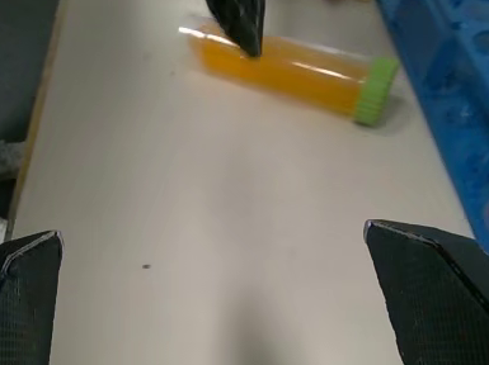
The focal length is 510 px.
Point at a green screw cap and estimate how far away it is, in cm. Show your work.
Pixel: (384, 69)
Opposite edges: (363, 125), (386, 59)
Span in the image = sqrt((386 - 363)^2 + (125 - 59)^2) = 70 px
Real span ≈ 3.3 cm
Distance = focal length * real span / span in the image = 510 * 3.3 / 70 = 24.0 cm
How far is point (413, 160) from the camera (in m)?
0.25
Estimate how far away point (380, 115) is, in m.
0.27
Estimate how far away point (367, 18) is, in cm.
32.5
